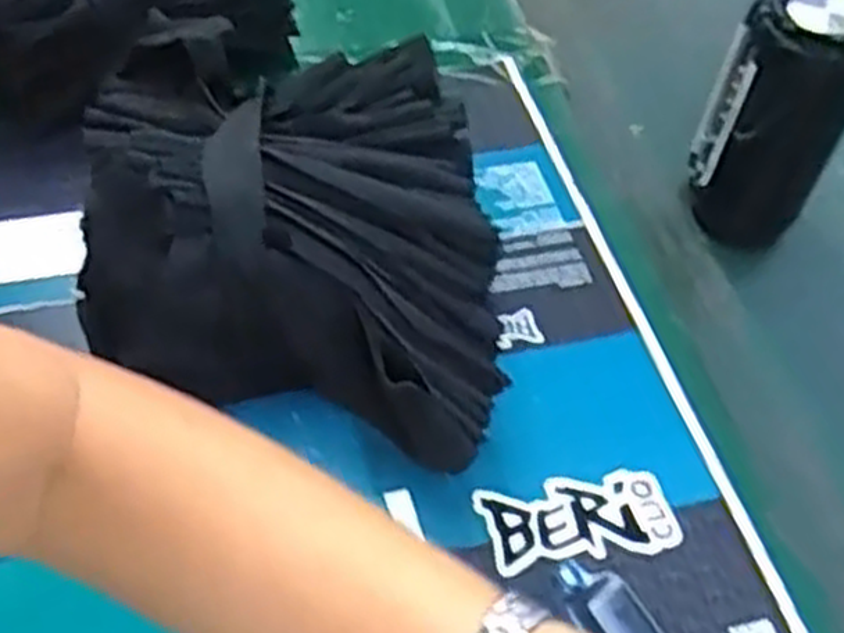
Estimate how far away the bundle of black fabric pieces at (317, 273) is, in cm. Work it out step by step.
Edges: (423, 37), (423, 467)
Physical span ≈ 20.2 cm
Span in the image = 467 - 37 = 430 px
Focal length ≈ 1040 px
Distance = focal length · physical span / span in the image = 1040 · 20.2 / 430 = 48.9 cm
